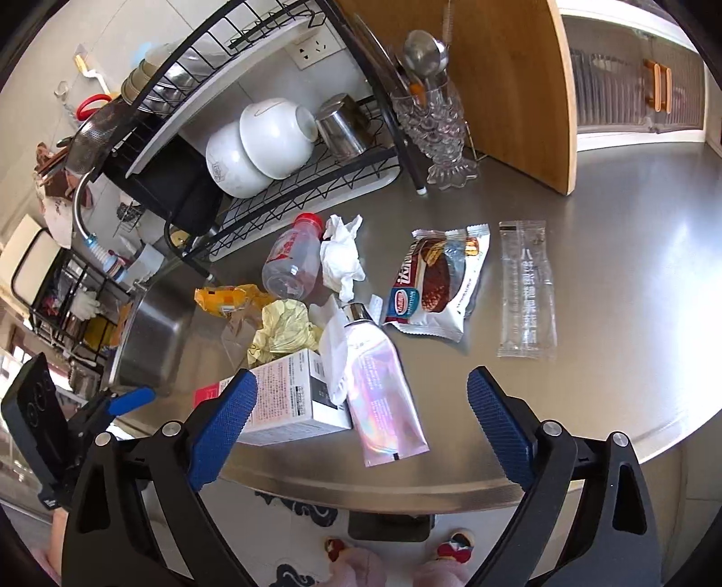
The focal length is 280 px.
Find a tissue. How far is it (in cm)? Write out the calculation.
Position in the image: (341, 258)
Edges: (321, 259), (358, 257)
Size in pixels = √((358 - 321)² + (259 - 257)²) = 37 px
True size ≈ 4.2 cm
Depth = focal length · true size / size in pixels = 280 · 4.2 / 37 = 31.8 cm
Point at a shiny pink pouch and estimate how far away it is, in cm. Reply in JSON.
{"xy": [384, 389], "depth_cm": 21.4}
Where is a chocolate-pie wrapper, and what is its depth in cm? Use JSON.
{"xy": [433, 280], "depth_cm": 22.0}
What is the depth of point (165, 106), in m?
0.24
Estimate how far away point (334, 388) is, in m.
0.18
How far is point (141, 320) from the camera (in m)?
0.73
